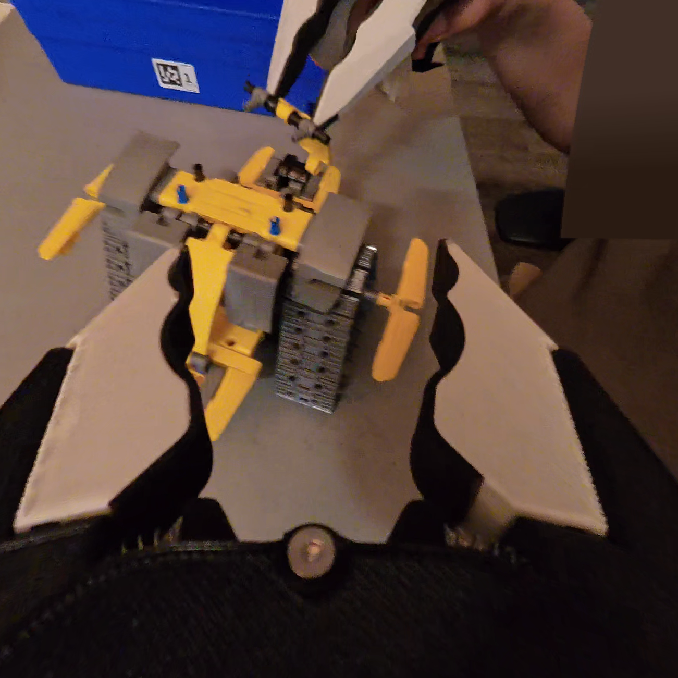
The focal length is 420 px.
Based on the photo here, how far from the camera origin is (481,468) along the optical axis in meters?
0.070

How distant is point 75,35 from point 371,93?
294 mm

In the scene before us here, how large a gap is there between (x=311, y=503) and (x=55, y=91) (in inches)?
18.33

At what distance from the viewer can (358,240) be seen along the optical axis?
0.190 meters

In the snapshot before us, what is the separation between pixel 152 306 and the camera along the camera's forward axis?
0.099m

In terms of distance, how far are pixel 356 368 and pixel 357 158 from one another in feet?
0.706

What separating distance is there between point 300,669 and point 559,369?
69 millimetres

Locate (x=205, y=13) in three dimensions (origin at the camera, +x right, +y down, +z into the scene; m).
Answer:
(-0.110, -0.268, 0.310)

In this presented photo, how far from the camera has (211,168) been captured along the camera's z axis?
367mm

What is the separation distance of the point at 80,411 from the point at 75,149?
1.305 ft

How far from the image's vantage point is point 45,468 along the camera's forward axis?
6.6 centimetres

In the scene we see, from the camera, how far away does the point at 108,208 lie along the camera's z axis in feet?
0.650

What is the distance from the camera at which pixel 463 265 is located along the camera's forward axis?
0.384ft

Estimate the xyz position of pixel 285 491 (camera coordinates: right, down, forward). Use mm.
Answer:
(-32, 88, 261)

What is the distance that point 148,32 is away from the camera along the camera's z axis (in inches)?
13.05

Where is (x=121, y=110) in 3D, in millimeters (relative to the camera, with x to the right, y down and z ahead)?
(-220, -232, 389)

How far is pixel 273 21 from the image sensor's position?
0.308 m
